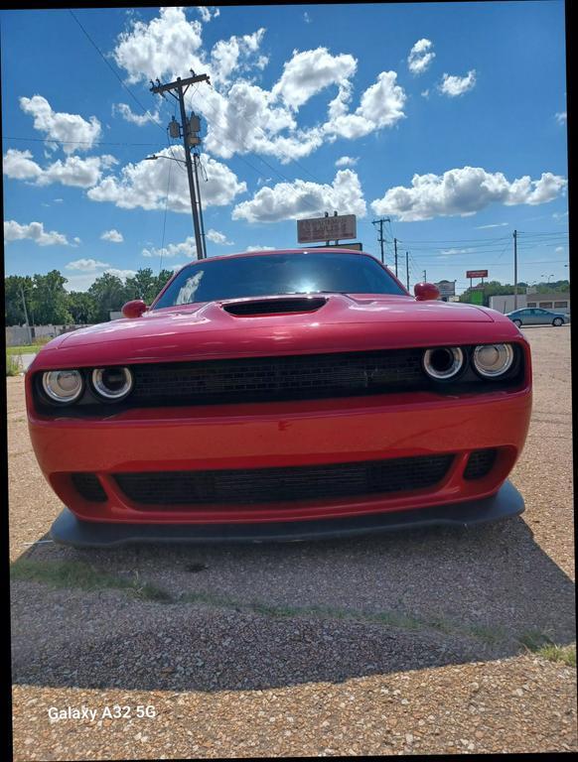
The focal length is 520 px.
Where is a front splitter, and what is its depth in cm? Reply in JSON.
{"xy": [289, 529], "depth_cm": 195.0}
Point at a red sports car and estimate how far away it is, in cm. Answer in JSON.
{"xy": [280, 407], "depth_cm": 190.5}
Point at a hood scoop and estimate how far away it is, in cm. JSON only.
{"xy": [274, 306], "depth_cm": 226.8}
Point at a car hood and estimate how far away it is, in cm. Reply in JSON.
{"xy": [281, 329], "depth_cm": 193.3}
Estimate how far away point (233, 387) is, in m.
1.970
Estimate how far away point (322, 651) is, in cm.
162.2
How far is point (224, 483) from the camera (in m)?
2.011
